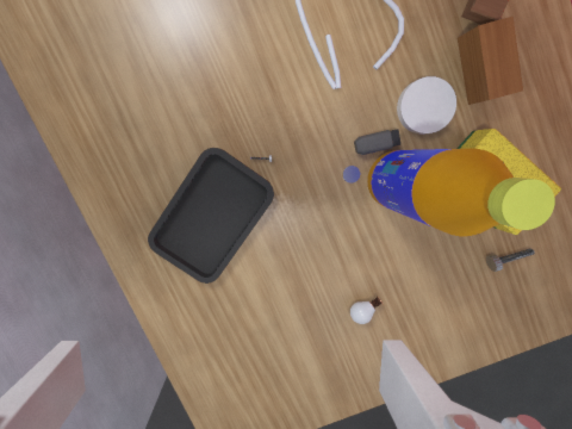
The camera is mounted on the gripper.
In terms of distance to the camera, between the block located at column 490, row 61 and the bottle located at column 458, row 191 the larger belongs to the block.
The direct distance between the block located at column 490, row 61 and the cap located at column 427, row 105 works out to 0.065m.
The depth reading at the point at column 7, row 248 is 0.473m.
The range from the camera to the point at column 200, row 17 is 0.371m.
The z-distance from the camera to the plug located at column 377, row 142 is 0.394m.
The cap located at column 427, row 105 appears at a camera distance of 0.394m.
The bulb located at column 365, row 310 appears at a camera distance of 0.418m.
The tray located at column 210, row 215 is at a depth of 0.405m.
